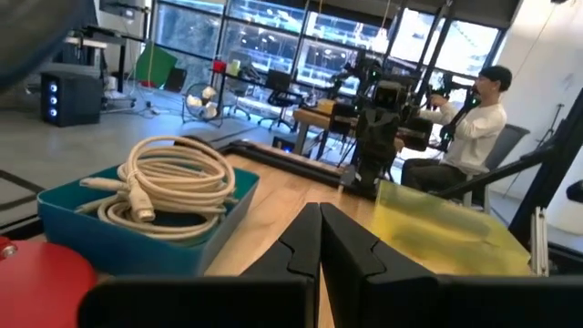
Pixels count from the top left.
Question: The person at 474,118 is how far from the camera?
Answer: The person at 474,118 lies at roughly 205.9 cm from the camera.

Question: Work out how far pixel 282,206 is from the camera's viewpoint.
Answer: Pixel 282,206 has a depth from the camera of 58.4 cm.

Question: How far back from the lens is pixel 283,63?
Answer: In camera coordinates, pixel 283,63 has a depth of 495.4 cm.

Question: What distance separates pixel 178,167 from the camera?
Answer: Along the camera's viewing axis, pixel 178,167 is 41.4 cm out.

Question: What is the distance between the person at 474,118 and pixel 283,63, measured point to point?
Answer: The person at 474,118 and pixel 283,63 are 352.3 cm apart.

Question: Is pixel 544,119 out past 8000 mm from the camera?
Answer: No.

